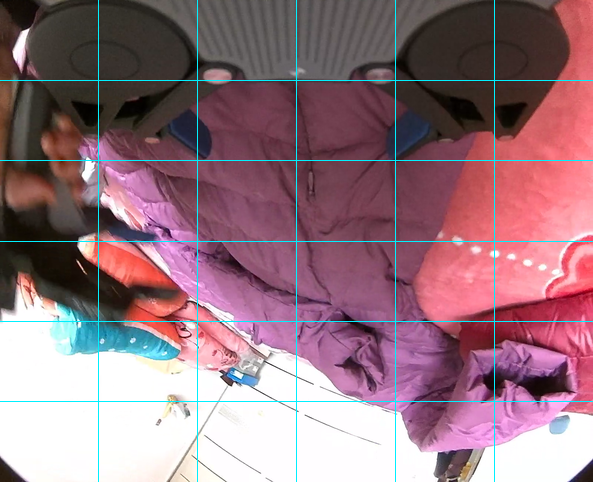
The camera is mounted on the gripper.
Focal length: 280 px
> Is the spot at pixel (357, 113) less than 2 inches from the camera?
no
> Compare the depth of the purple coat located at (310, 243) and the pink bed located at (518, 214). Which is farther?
purple coat
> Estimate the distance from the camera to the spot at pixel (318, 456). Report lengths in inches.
65.7
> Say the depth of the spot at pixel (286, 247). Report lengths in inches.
9.4
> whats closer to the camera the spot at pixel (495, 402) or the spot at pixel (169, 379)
spot at pixel (495, 402)
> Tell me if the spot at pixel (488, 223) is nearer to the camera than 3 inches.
no
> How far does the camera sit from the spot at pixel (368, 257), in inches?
7.8
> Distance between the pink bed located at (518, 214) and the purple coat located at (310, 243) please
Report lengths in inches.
6.2
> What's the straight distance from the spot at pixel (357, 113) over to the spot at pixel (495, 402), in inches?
8.5
